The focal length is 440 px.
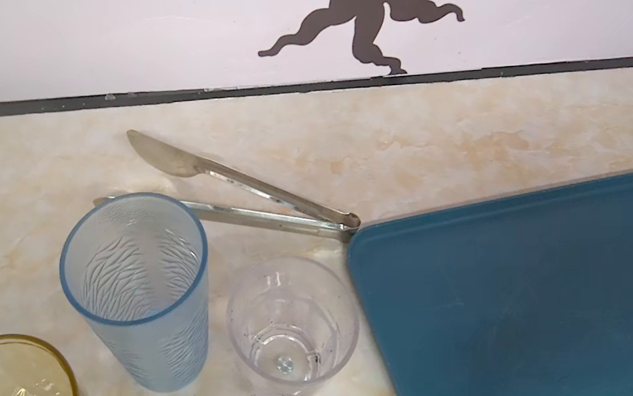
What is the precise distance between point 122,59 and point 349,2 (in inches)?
10.67

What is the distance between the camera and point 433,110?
1.801 feet

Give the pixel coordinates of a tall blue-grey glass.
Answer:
[140,296]

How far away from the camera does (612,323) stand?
0.40m

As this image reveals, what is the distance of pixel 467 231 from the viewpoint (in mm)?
443

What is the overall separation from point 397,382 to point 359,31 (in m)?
0.38

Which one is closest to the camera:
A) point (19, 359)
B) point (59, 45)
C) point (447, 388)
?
point (19, 359)

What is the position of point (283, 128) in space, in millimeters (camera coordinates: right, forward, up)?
(-42, 502, 72)

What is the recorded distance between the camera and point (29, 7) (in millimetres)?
429

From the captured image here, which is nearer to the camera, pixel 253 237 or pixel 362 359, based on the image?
pixel 362 359

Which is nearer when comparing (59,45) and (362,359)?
(362,359)

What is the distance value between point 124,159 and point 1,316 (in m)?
0.19

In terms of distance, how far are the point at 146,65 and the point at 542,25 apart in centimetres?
49.1

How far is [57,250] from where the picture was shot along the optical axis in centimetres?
36.7

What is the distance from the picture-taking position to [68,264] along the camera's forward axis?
218 mm

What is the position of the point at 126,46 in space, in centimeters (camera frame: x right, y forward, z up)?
(-22.3, 48.8, 16.5)

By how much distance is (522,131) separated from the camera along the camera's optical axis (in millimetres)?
545

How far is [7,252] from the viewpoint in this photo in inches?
14.08
